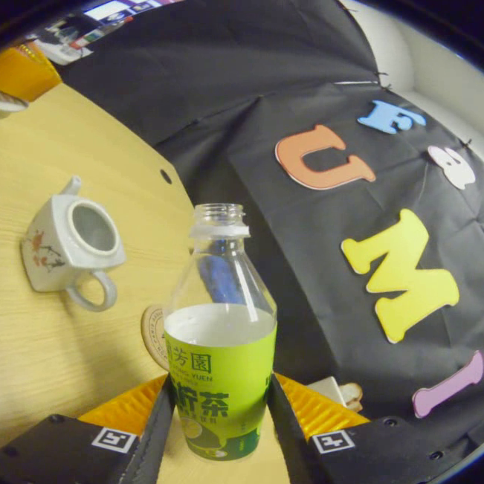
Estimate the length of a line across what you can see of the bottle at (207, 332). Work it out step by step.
Actual size ≈ 5.4 cm
Edges: (165, 332), (275, 332)
Apparent size = 275 - 165 = 110 px
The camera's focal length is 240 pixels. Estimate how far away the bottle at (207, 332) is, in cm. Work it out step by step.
Depth = focal length × actual size / apparent size = 240 × 5.4 / 110 = 11.8 cm
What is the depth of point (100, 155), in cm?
38.5
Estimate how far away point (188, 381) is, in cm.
10.8
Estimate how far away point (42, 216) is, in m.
0.130
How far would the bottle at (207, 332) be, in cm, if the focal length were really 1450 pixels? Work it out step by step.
Depth = focal length × actual size / apparent size = 1450 × 5.4 / 110 = 71.2 cm
